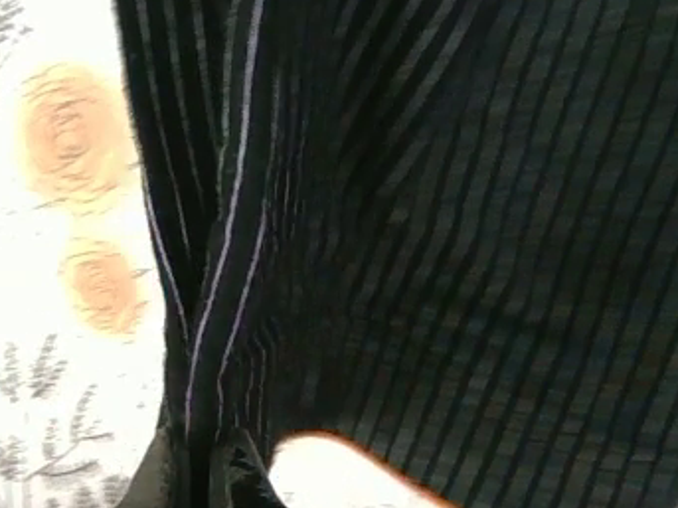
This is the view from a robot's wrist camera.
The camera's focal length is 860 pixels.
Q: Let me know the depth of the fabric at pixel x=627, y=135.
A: 18.5 cm
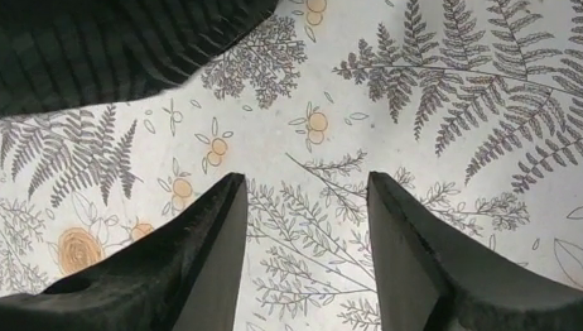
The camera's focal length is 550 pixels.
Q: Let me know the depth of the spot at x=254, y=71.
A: 28.9 cm
